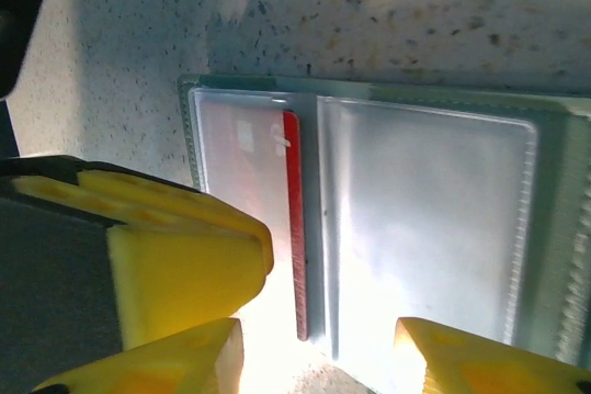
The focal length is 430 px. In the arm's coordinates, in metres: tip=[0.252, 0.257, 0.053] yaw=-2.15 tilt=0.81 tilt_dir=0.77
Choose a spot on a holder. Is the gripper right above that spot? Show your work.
Holder: pixel (431, 209)
Where the gripper would land: (415, 277)
Offset right in the image ≈ 0.004 m
Offset up in the image ≈ 0.022 m
Image right, in the arm's axes = (cos(yaw), sin(yaw)) = (cos(-2.15), sin(-2.15)) = (-0.547, -0.837)
Image up, in the arm's axes = (-sin(yaw), cos(yaw)) = (0.837, -0.547)
Move = offset right × image right + offset up × image up = 0.004 × (-0.547, -0.837) + 0.022 × (0.837, -0.547) = (0.016, -0.015) m
Goal = tip + move = (0.252, 0.257) + (0.016, -0.015) = (0.268, 0.242) m
Distance to move = √(0.016² + (-0.015)²) = 0.022 m
Lined up (within 0.02 m)? 0.022 ≥ 0.02, so no
